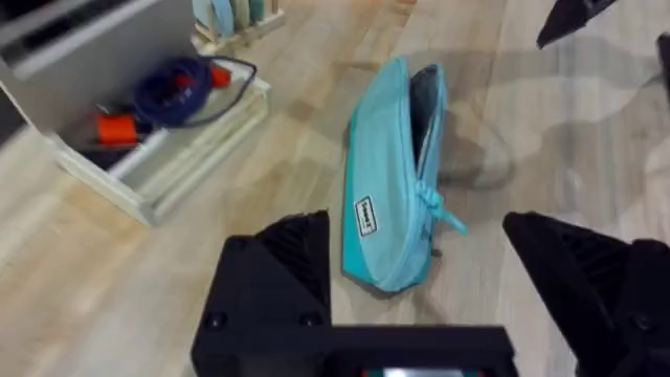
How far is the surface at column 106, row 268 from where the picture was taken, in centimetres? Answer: 32.7 centimetres or so.
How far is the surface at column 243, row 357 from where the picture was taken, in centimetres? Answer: 9.2 centimetres, roughly.
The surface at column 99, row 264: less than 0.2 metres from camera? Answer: No
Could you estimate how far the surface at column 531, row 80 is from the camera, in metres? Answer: The camera is 0.522 metres from the surface at column 531, row 80.
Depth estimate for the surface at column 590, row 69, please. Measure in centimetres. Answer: I'd say 54.8 centimetres.
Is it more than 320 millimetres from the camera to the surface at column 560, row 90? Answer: Yes
